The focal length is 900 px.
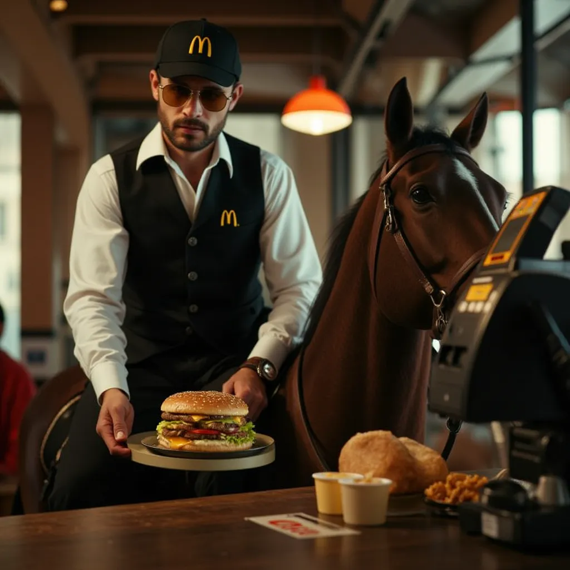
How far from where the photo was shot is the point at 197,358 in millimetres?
2572

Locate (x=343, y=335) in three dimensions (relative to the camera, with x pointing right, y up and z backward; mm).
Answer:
(145, -127, -2230)

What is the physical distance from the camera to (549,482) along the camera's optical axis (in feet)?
3.86

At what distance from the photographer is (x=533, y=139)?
5.14 metres

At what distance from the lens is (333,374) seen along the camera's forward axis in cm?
221

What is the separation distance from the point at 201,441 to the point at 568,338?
101 centimetres

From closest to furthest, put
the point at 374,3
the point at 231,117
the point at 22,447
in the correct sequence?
the point at 22,447 < the point at 374,3 < the point at 231,117

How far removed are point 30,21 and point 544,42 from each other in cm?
400

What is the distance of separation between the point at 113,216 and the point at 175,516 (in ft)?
4.51

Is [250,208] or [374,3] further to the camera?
[374,3]

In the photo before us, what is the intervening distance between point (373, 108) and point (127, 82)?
2930mm

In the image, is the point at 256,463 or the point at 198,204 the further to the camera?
the point at 198,204

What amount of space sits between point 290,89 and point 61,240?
3.52 m

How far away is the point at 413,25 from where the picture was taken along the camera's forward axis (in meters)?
8.18

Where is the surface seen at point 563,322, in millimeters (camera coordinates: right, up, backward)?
(367, -50, -1185)

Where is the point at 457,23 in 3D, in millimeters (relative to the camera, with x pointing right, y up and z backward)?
(1576, 2388, -8180)

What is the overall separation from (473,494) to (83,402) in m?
1.48

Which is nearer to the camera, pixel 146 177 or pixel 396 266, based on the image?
pixel 396 266

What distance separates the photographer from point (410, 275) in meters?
2.01

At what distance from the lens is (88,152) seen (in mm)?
10844

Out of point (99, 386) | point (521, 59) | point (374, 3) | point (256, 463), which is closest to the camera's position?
point (256, 463)

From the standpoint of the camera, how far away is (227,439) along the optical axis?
6.35 ft

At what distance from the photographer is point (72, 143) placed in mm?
11289
